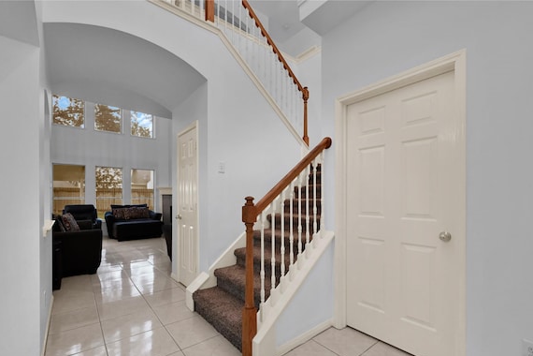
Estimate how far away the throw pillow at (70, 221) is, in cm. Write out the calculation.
Edge pixels: (66, 213), (73, 231)
True size ≈ 30.4 cm
Size in the image = √((73 - 66)² + (231 - 213)²) = 19 px
Focal length ≈ 260 px
Distance = focal length × true size / size in the image = 260 × 30.4 / 19 = 416.0 cm
